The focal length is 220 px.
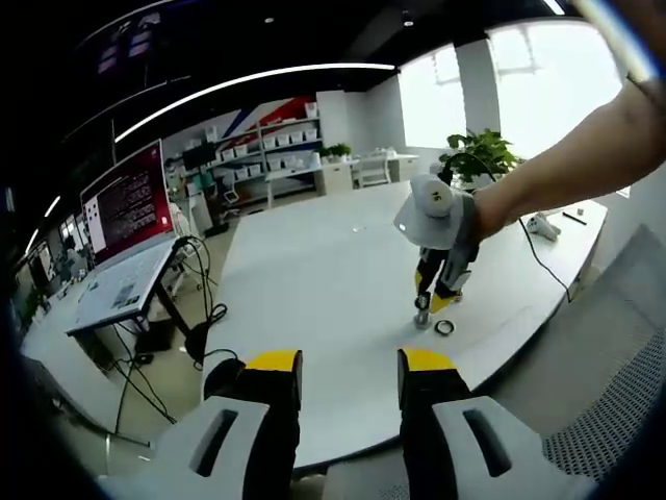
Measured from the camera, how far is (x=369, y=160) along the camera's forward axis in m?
3.226

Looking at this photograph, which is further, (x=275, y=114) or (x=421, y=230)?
(x=275, y=114)

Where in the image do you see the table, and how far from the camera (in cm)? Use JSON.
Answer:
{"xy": [312, 280], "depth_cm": 51.8}

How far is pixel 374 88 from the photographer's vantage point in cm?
411.7

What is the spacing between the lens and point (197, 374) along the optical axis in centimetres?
111.4

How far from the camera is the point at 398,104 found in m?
3.520

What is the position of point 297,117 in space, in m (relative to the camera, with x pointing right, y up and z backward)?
(-1.215, 3.445, -4.645)

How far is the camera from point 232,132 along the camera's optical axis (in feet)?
14.233

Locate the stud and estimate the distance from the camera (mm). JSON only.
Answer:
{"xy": [421, 313], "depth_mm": 333}

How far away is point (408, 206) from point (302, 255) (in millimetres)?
460

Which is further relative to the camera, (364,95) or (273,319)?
(364,95)

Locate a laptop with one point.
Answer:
[131, 246]

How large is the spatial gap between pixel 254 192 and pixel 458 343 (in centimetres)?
511.5

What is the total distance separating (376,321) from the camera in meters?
0.375

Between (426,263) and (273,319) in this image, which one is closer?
(426,263)

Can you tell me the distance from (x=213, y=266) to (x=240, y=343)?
2.506 metres

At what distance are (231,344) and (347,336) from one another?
0.719 feet

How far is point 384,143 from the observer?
458.7cm

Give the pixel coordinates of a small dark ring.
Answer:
(445, 327)

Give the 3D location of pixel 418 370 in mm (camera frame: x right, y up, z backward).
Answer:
(32, -50, -84)

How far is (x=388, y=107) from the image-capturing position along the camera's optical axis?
388.2cm
